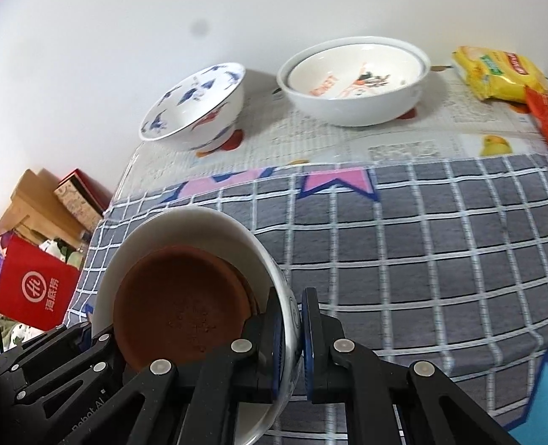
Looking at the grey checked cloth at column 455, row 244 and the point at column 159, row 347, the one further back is the grey checked cloth at column 455, row 244.
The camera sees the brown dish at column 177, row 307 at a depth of 12.1 cm.
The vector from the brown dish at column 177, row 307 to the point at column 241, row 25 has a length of 40.8 cm.
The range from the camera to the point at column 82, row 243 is 59.1 cm.
